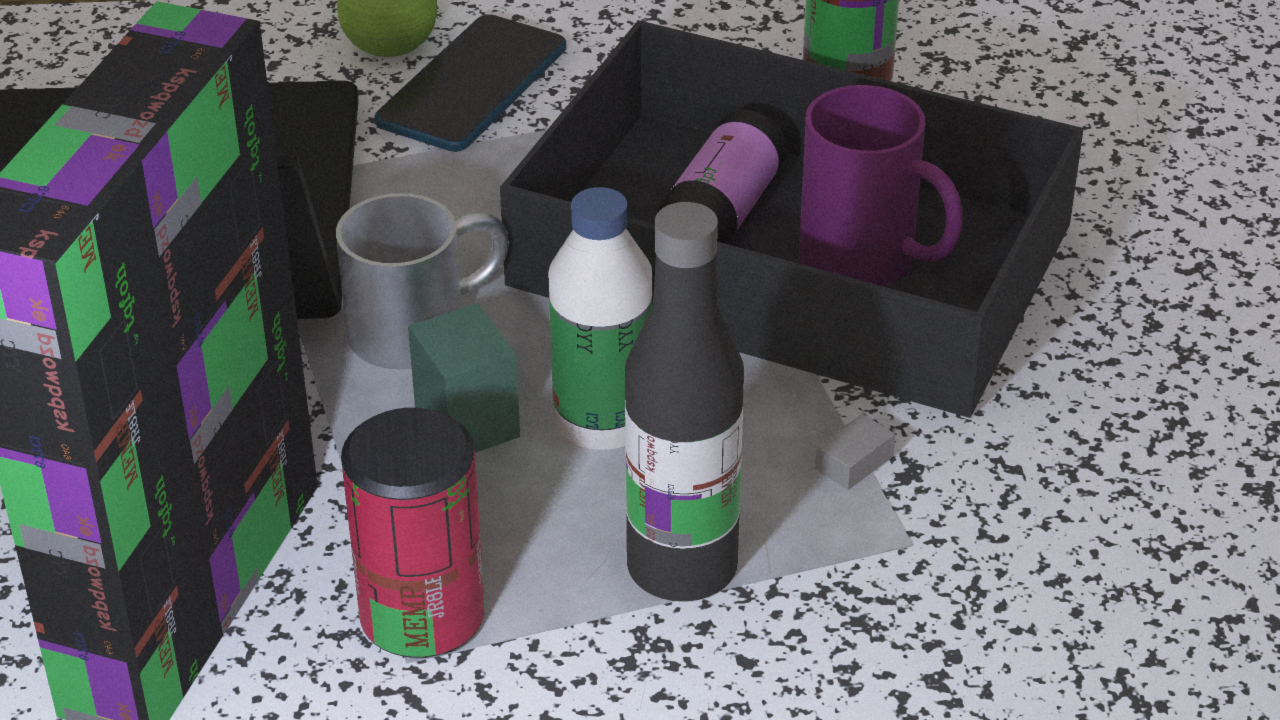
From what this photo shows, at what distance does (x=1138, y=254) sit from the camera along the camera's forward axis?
1506 millimetres

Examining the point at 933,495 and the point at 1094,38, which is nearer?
the point at 933,495

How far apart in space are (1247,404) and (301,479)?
54.5 centimetres

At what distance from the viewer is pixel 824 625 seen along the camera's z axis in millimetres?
1268

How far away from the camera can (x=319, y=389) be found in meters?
1.410

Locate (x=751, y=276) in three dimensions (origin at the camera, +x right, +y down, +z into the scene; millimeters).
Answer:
(64, -48, 1393)

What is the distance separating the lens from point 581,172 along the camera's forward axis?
5.055 ft

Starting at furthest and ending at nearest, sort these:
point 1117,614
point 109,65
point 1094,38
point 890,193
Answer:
point 1094,38, point 890,193, point 1117,614, point 109,65

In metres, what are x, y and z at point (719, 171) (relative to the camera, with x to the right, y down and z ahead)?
(0.049, -0.116, 1.487)

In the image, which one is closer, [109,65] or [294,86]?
[109,65]

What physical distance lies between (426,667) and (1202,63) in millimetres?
748

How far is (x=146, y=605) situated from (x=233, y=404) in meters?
0.113

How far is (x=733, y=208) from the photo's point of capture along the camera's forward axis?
1.479m

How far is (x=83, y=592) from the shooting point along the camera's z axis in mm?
1146

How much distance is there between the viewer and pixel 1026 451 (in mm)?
1369

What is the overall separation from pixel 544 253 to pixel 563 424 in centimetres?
13.0

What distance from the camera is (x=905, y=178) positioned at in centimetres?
142.9
